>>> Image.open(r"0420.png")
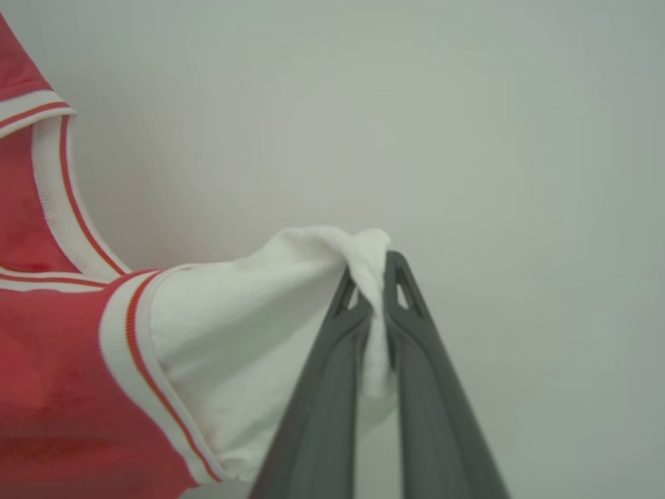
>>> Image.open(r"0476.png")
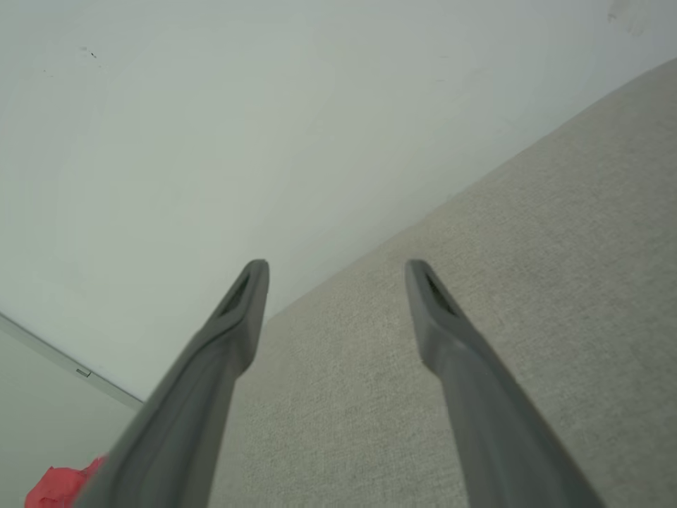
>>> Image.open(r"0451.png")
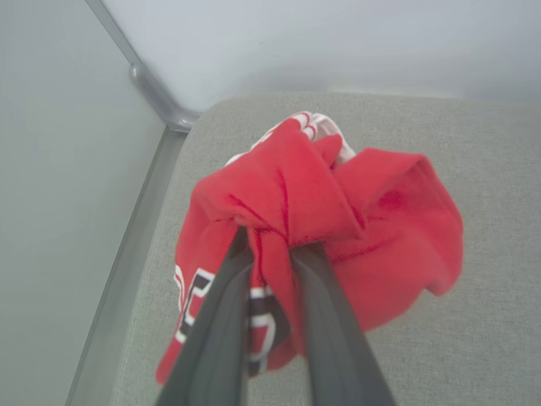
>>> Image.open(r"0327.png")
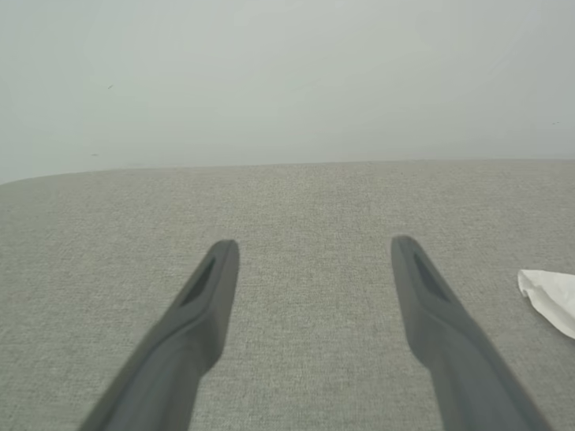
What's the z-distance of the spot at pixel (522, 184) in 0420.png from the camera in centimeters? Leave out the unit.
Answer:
24
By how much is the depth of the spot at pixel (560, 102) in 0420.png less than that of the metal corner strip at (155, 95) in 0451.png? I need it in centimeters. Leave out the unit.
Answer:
41
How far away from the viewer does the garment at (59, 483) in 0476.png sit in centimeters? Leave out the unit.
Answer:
47
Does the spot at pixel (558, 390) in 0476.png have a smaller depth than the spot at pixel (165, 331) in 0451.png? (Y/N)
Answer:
Y
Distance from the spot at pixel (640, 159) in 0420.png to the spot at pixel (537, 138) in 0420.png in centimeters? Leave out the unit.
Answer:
7
